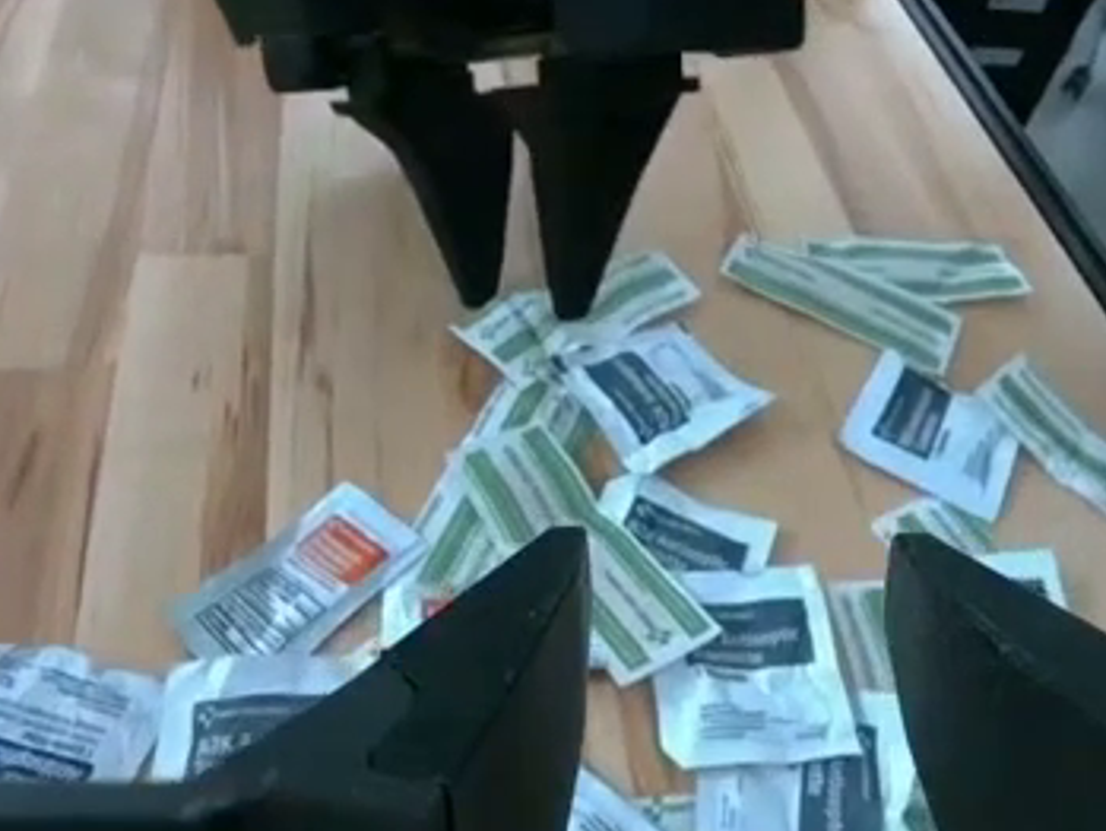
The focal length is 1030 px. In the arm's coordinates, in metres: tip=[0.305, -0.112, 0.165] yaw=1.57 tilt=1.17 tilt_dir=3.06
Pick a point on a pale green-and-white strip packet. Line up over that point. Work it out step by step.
Pale green-and-white strip packet: pixel (942, 271)
Where the gripper would land: below the picture
Offset right in the picture ≈ 0.126 m
Offset up in the picture ≈ 0.268 m
Picture right, in the arm's axes = (cos(yaw), sin(yaw)) = (cos(1.57), sin(1.57)) = (0.001, 1.000)
Picture up, in the arm's axes = (-sin(yaw), cos(yaw)) = (-1.000, 0.001)
Move = offset right · picture right + offset up · picture up = 0.126 · (0.001, 1.000) + 0.268 · (-1.000, 0.001) = (-0.268, 0.126) m
Goal = tip + move = (0.305, -0.112) + (-0.268, 0.126) = (0.037, 0.014) m
Length of the move = √((-0.268)² + 0.126²) = 0.296 m
Lined up before moving (within 0.02 m)? 0.296 ≥ 0.02, so no
